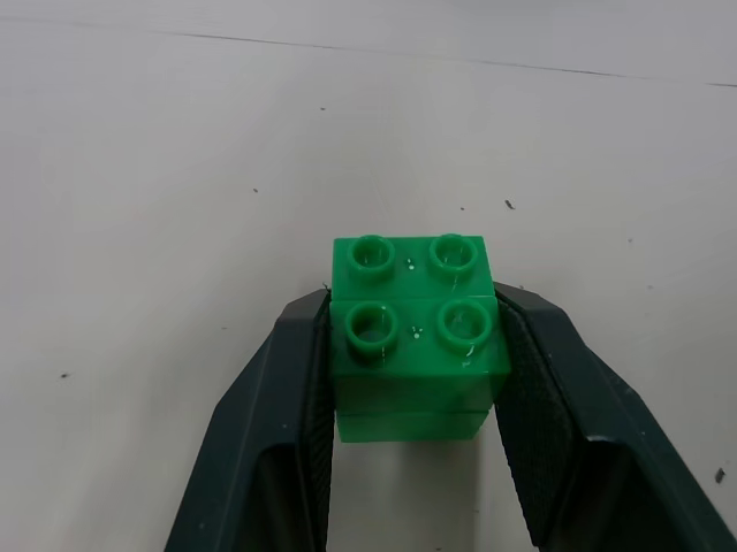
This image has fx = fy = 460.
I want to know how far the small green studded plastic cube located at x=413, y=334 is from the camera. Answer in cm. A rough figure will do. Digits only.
8
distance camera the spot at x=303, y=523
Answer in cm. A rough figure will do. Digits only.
7
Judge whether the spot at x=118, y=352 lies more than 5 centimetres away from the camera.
Yes.
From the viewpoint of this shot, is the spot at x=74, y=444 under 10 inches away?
Yes.
